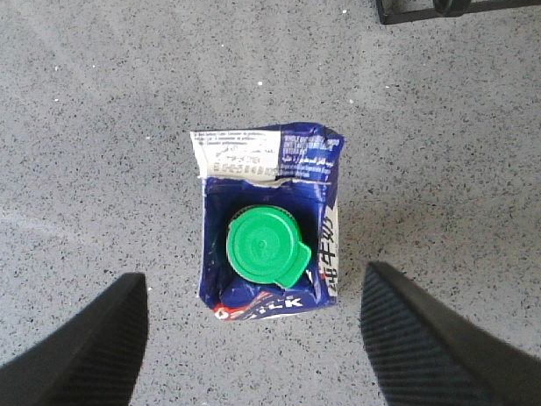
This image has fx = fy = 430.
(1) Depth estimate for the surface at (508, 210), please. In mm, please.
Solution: roughly 364 mm
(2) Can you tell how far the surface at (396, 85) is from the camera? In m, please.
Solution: roughly 0.397 m
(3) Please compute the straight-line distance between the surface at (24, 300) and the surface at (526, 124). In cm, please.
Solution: roughly 46.2 cm
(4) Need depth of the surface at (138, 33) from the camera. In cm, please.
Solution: roughly 42.9 cm
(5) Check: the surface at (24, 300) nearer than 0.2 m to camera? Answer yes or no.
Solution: no
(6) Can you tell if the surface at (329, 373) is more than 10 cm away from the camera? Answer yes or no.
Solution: yes
